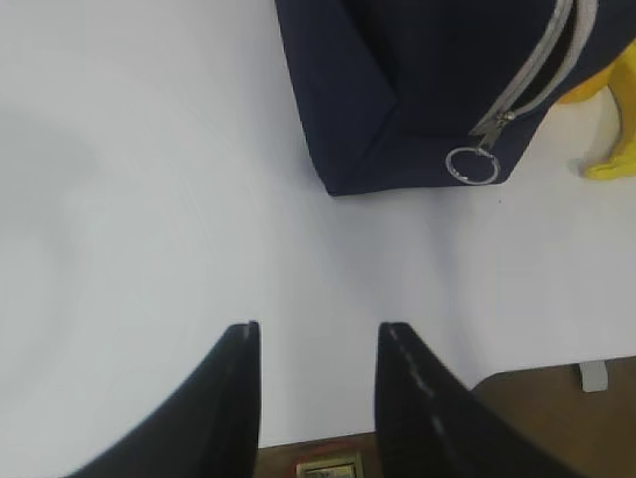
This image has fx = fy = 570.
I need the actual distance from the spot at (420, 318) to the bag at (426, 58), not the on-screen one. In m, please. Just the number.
0.180

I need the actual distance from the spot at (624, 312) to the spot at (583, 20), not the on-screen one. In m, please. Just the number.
0.265

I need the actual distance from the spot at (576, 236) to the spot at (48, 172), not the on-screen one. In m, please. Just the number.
0.372

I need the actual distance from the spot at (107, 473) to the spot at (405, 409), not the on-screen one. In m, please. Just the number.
0.046

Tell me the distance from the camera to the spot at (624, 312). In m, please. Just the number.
0.425

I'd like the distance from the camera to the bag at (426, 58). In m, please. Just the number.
0.267

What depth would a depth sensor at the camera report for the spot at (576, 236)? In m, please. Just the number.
0.435

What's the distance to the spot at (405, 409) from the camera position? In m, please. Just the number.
0.094

